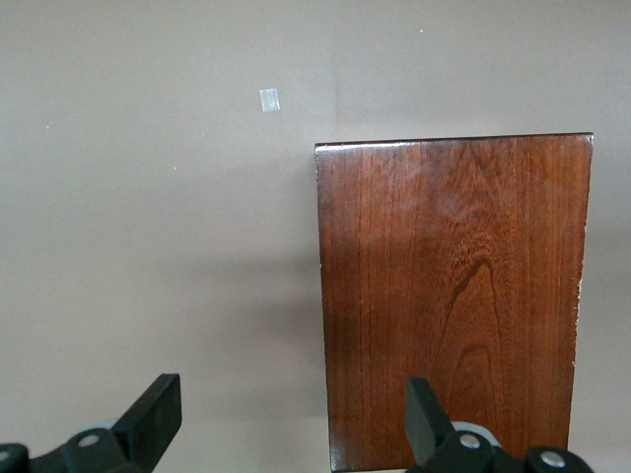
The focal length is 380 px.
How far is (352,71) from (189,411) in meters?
0.582

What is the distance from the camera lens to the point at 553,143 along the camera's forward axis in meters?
0.348

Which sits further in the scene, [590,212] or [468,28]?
[590,212]

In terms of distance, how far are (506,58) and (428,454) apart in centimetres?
56.7

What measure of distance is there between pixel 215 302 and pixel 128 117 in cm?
29.4

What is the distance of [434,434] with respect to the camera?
0.113 meters

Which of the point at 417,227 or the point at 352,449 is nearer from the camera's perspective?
the point at 417,227

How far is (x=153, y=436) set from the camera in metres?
0.126

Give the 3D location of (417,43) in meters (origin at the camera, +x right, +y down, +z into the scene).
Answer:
(0.136, -0.271, 0.523)

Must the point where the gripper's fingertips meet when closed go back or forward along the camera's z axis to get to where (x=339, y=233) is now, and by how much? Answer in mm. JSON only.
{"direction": "forward", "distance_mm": 194}

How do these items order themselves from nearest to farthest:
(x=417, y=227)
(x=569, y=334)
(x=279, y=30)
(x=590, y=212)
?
(x=417, y=227)
(x=569, y=334)
(x=279, y=30)
(x=590, y=212)

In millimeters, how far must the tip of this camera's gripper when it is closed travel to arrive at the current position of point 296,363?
463

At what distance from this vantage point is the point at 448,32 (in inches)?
20.48

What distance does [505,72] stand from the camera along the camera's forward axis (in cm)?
53.1

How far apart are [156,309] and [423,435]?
0.547 metres

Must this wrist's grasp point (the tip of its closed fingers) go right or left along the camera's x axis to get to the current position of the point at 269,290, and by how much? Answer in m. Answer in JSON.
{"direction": "left", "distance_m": 0.064}

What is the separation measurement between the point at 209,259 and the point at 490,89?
0.475m

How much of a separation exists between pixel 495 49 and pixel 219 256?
19.34 inches

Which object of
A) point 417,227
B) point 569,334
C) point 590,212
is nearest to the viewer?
point 417,227

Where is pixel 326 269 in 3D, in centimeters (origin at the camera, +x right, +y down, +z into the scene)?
(0.8, 2.7, 36.4)

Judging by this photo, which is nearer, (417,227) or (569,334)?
(417,227)

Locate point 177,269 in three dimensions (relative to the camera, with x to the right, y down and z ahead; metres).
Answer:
(-0.213, 0.043, 0.577)

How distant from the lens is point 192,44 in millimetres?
519

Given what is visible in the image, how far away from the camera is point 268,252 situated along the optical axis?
575mm

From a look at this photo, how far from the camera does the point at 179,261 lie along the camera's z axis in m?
0.575

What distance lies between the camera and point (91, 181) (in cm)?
55.1

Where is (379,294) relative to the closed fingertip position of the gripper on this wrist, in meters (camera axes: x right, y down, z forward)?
(0.069, -0.011, 0.206)
